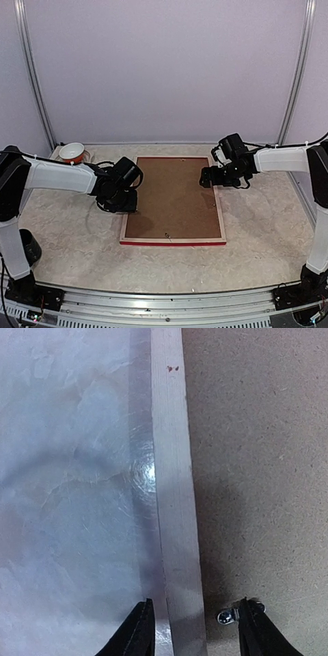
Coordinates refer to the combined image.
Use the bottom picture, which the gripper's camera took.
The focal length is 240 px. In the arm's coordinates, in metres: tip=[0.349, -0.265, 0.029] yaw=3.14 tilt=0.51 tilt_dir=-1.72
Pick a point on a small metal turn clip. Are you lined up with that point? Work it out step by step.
Small metal turn clip: at (226, 616)
Going straight down, the gripper lands at: (194, 605)
Error right in the picture ≈ 0.016 m
Error up in the picture ≈ -0.011 m
Picture right, in the arm's axes = (cos(yaw), sin(yaw)) = (cos(3.14), sin(3.14)) = (-1.000, 0.002)
Picture up, in the arm's axes = (-sin(yaw), cos(yaw)) = (-0.002, -1.000)
Move = error right · picture right + error up · picture up = 0.016 · (-1.000, 0.002) + (-0.011) · (-0.002, -1.000) = (-0.016, 0.011) m
Goal = tip + move = (0.349, -0.265) + (-0.016, 0.011) = (0.333, -0.254) m
Length of the move = √((-0.016)² + 0.011²) = 0.019 m
Lined up (within 0.02 m)? 0.019 < 0.02, so yes
